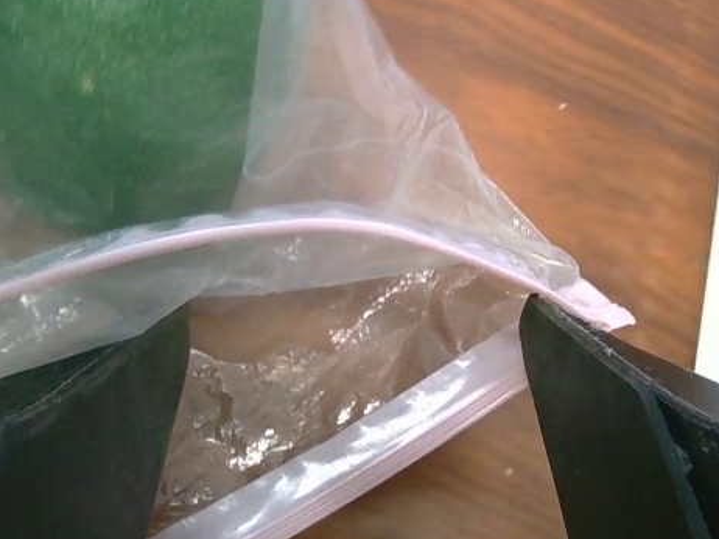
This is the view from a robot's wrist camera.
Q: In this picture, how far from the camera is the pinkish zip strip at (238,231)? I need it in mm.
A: That's 160 millimeters.
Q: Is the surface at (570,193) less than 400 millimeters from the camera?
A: Yes
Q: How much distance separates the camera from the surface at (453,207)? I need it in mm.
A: The surface at (453,207) sits about 184 millimeters away.
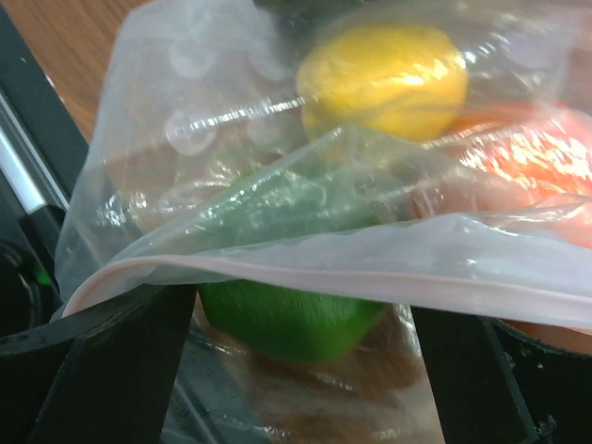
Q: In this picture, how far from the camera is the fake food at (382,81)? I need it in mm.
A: That's 156 millimeters.
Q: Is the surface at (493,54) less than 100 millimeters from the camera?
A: No
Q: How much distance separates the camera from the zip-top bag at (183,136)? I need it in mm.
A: The zip-top bag at (183,136) sits about 177 millimeters away.
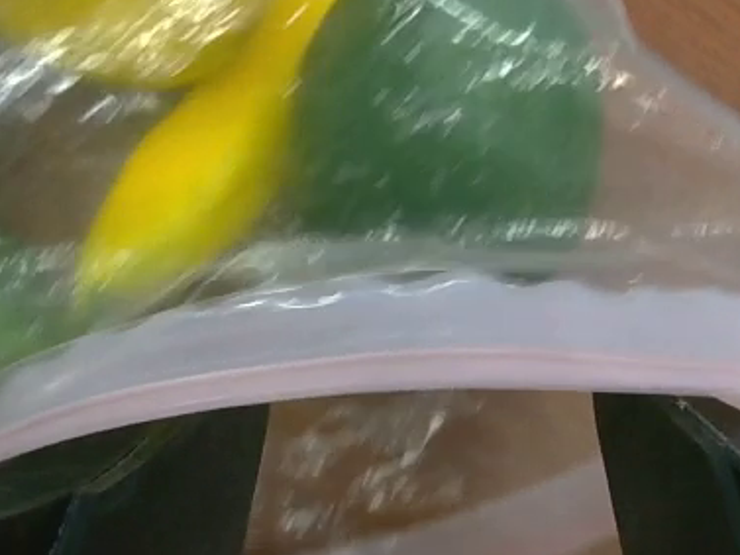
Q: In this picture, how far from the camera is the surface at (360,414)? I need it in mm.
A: That's 201 millimeters.
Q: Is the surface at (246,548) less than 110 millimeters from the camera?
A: No
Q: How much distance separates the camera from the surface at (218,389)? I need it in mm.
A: The surface at (218,389) sits about 118 millimeters away.
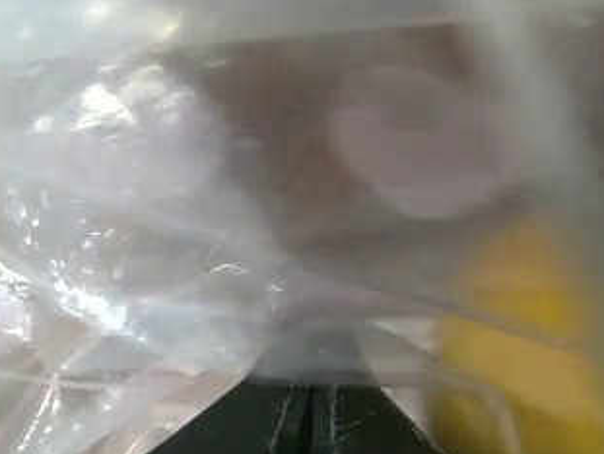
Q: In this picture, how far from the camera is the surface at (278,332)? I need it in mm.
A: That's 119 millimeters.
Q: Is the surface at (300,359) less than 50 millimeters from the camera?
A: No
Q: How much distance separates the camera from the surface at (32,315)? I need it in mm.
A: The surface at (32,315) sits about 131 millimeters away.
